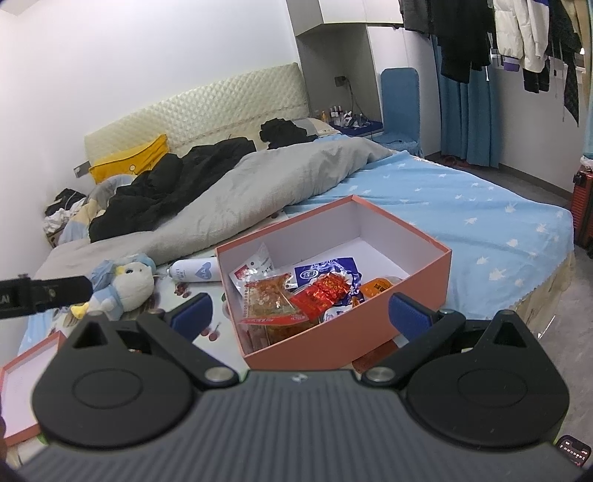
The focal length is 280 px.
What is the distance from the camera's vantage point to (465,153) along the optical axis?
211.6 centimetres

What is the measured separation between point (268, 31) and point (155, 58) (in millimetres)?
913

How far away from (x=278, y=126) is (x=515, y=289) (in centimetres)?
151.8

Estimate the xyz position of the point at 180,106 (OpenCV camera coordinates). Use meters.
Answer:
(-0.885, -0.905, 1.725)

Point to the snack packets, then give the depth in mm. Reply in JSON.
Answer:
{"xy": [296, 297], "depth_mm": 443}

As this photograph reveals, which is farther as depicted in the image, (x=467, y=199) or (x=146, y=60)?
(x=146, y=60)

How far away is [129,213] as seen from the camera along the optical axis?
827 millimetres

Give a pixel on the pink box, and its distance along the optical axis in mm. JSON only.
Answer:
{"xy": [333, 345], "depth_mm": 332}

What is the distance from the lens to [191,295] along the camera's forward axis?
1.983ft

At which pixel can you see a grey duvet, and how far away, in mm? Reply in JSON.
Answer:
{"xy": [259, 185], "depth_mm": 861}

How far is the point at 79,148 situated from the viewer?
5.153ft

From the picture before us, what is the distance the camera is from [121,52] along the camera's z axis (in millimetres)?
1413

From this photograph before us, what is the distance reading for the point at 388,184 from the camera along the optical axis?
88.2 centimetres

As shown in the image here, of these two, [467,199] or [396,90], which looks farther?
[396,90]

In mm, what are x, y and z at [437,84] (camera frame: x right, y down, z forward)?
(1222, -1305, 1989)

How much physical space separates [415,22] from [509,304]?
152.0cm

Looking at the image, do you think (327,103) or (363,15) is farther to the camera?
(327,103)

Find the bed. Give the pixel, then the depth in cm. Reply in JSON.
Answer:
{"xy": [481, 207], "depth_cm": 63.3}

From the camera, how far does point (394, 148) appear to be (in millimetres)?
1654

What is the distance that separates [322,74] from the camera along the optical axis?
6.641ft

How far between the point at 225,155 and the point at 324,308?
820 millimetres
